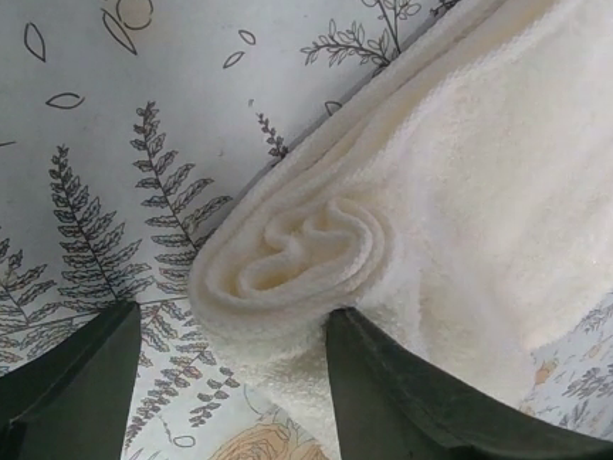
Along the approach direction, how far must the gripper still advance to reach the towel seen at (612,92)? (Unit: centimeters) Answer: 7.0 centimeters more.
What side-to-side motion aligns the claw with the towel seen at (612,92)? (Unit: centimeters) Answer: Just about 11.5 centimeters to the right.
